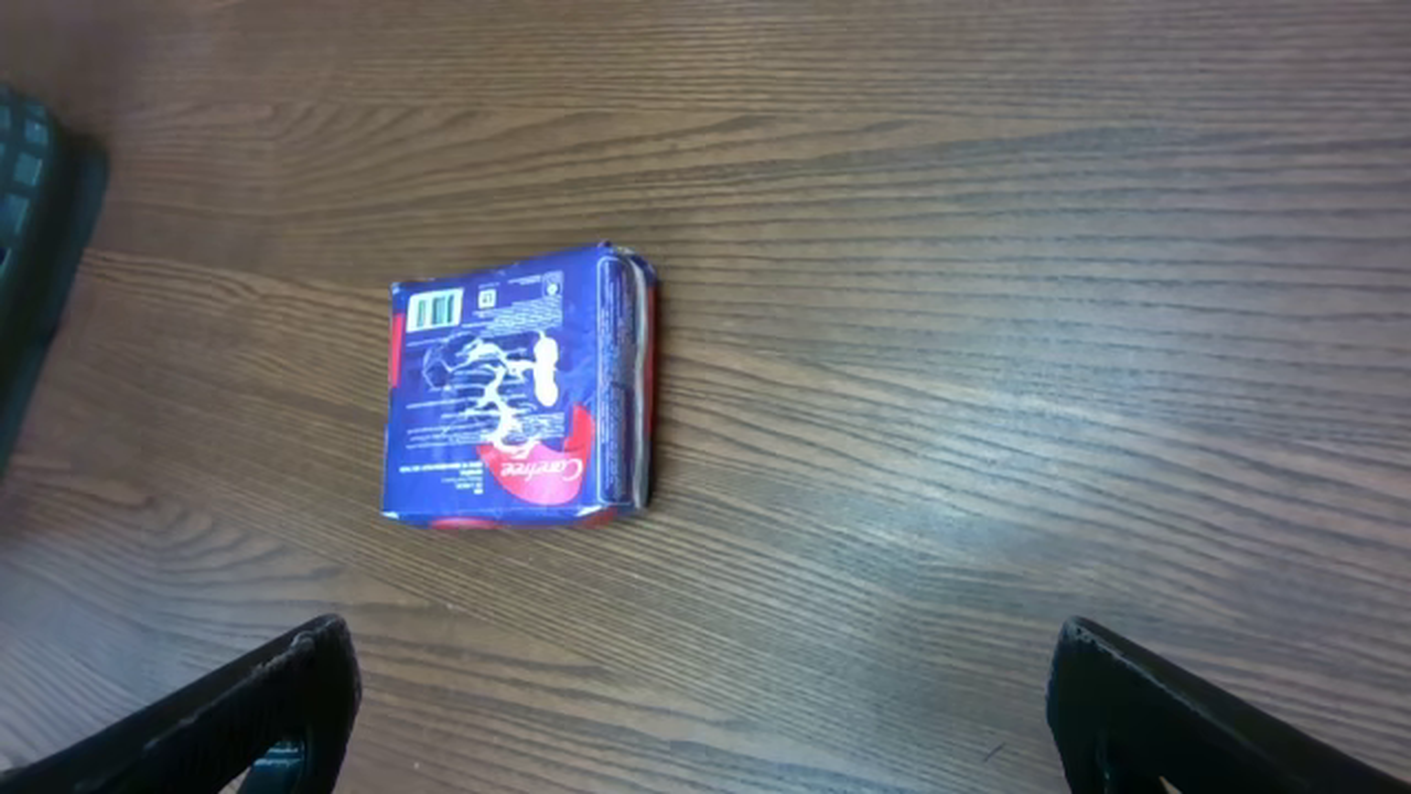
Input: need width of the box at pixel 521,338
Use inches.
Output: About 5.0 in
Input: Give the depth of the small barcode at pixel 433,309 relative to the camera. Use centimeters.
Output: About 34.4 cm
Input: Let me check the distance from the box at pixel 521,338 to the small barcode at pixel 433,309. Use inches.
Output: About 2.2 in
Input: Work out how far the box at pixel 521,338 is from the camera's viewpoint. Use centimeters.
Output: About 31.9 cm
